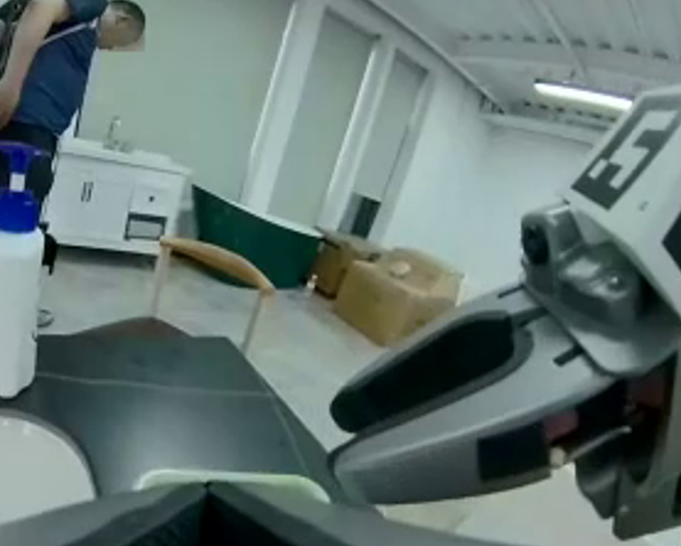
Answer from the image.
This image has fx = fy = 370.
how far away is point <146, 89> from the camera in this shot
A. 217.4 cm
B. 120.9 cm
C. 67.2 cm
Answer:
A. 217.4 cm
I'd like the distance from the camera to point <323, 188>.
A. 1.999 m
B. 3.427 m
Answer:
B. 3.427 m
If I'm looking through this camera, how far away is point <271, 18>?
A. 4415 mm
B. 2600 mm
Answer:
B. 2600 mm
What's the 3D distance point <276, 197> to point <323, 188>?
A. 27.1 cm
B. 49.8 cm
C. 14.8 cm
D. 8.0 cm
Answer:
B. 49.8 cm
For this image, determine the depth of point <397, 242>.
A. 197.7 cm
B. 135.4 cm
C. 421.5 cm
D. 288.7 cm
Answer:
C. 421.5 cm
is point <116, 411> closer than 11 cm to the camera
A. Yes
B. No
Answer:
B. No
